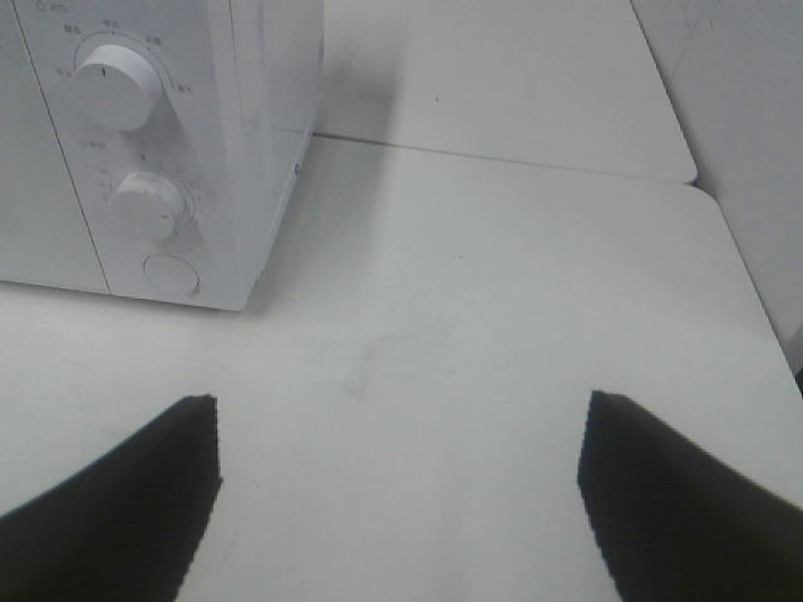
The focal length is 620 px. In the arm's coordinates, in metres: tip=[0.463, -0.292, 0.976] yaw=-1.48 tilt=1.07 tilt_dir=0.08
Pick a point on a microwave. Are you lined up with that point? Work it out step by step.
Microwave: at (157, 118)
Spot straight below the gripper: below the image
Offset right in the image ~ -0.120 m
Offset up in the image ~ 0.220 m
Image right, in the arm's axes = (cos(yaw), sin(yaw)) = (cos(-1.48), sin(-1.48)) = (0.091, -0.996)
Image up, in the arm's axes = (-sin(yaw), cos(yaw)) = (0.996, 0.091)
Move = offset right * image right + offset up * image up = -0.120 * (0.091, -0.996) + 0.220 * (0.996, 0.091) = (0.208, 0.140) m
Goal = tip + move = (0.463, -0.292) + (0.208, 0.140) = (0.671, -0.152) m
Length of the move = sqrt(0.208**2 + 0.140**2) = 0.251 m
Lined up (within 0.02 m)? 0.251 >= 0.02, so no
